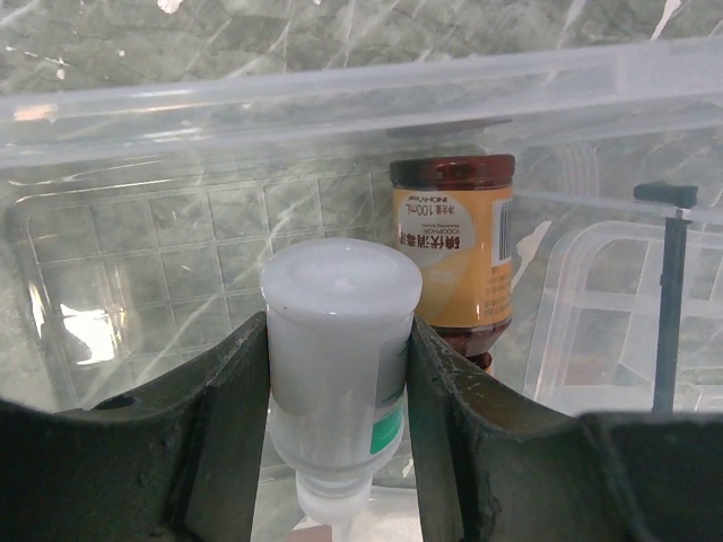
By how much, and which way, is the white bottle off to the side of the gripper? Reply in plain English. Measured left/right from the fingertips, the white bottle sits 0.6cm to the left.
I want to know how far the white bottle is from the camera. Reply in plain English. From where the picture was taken, the white bottle is about 12.1cm away.
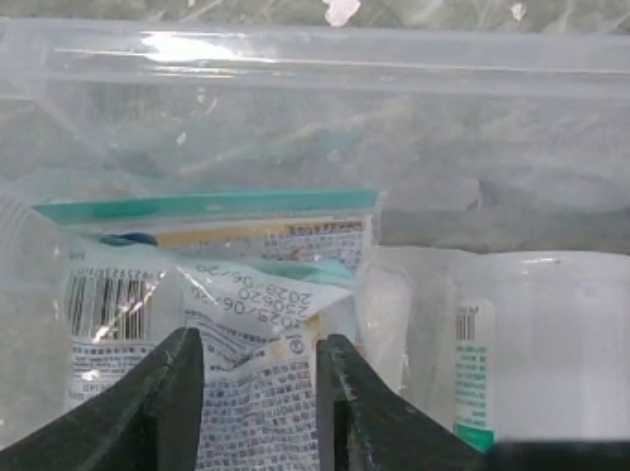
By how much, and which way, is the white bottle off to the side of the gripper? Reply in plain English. Measured left/right from the fingertips, the white bottle sits 6.2cm to the right.
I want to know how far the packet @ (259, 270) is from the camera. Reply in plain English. From where the picture was taken, the packet @ (259, 270) is about 16.7cm away.
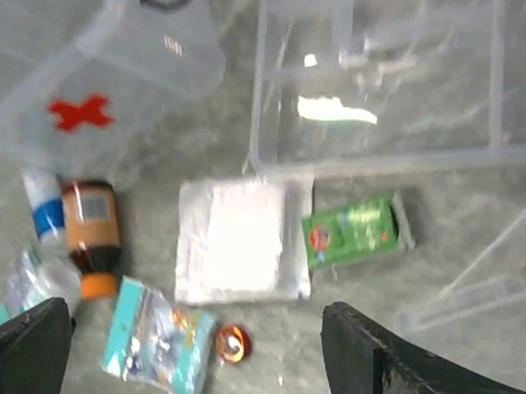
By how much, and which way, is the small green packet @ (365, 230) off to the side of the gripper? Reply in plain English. Measured left/right from the fingertips, the small green packet @ (365, 230) sits 9.0cm to the right.
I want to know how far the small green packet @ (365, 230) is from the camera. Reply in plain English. From where the picture was taken, the small green packet @ (365, 230) is about 29.5cm away.
